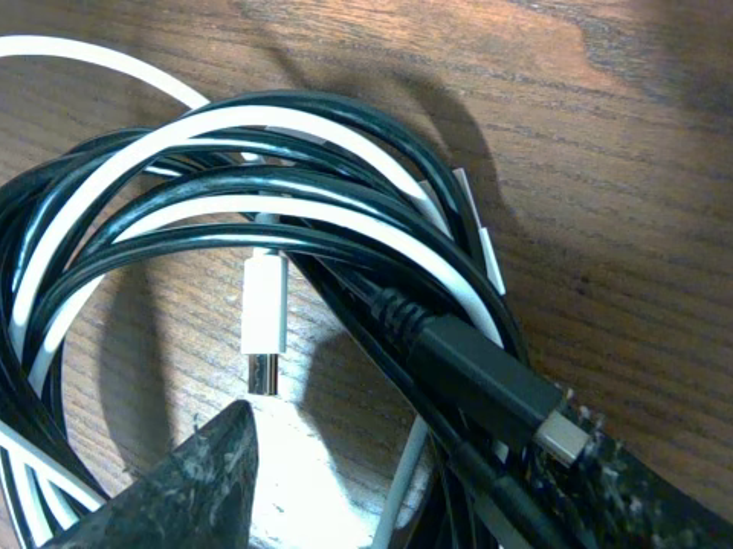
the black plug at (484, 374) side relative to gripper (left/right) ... right
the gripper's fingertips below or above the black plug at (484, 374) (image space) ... below
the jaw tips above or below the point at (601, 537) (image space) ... above
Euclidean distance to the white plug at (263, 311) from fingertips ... 35 mm
